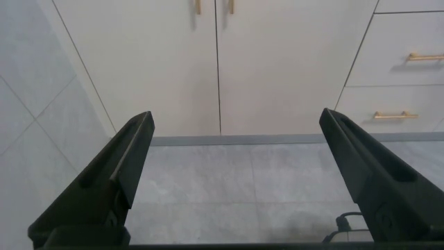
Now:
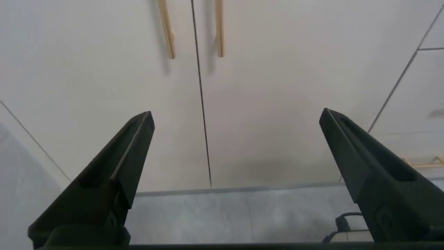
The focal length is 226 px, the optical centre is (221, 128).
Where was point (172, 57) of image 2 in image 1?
[198, 13]
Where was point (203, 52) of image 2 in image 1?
[220, 11]
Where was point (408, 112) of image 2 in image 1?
[374, 67]
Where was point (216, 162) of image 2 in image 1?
[225, 108]
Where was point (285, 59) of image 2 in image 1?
[276, 18]
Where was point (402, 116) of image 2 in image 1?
[369, 70]
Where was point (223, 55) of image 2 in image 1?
[234, 12]
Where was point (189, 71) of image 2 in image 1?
[209, 26]
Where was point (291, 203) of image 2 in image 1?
[286, 153]
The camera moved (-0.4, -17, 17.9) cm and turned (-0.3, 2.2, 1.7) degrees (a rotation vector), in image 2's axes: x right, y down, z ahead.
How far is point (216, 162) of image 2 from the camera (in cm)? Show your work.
Match in image 1: (225, 108)
Lens distortion: small
With the camera's turn undone = (225, 108) rotated by (0.3, -2.2, -1.7) degrees = (216, 107)
Disparity in y = 107 − 162 = -55 px
Pixels from centre = 107 − 128 = -21 px
Depth = (focal length × move down − pixels from centre × move ahead) ÷ disparity = (226 × (-17) − (-21) × 17.9) ÷ (-55) = (-3842 − (-375.9)) ÷ (-55) = -3466.1 ÷ (-55) = 63.0 cm
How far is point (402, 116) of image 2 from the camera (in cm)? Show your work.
Match in image 1: (369, 70)
Lens distortion: small
With the camera's turn undone = (369, 70) rotated by (0.3, -2.2, -1.7) degrees = (355, 66)
Disparity in y = 66 − 116 = -50 px
Pixels from centre = 66 − 128 = -62 px
Depth = (focal length × move down − pixels from centre × move ahead) ÷ disparity = (226 × (-17) − (-62) × 17.9) ÷ (-50) = (-3842 − (-1109.8)) ÷ (-50) = -2732.2 ÷ (-50) = 54.6 cm
